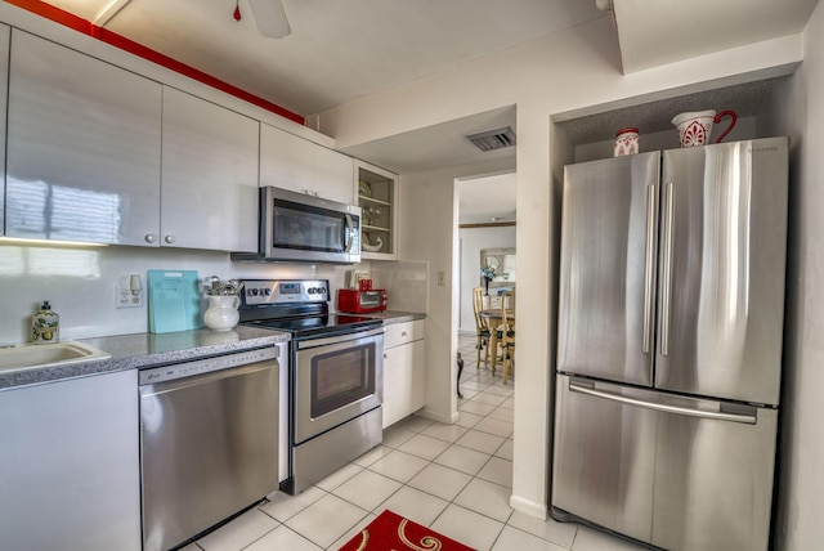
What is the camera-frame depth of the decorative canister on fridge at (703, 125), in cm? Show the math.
Edges: (671, 123), (737, 116)
Actual size across the view ≈ 30.4 cm
Apparent size = √((737 − 671)² + (123 − 116)²) = 66 px
Focal length ≈ 360 px
Depth = focal length × actual size / apparent size = 360 × 30.4 / 66 = 165.8 cm
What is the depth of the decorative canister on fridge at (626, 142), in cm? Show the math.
Edges: (627, 127), (627, 155)
Actual size across the view ≈ 13.9 cm
Apparent size = 155 − 127 = 28 px
Depth = focal length × actual size / apparent size = 360 × 13.9 / 28 = 178.7 cm
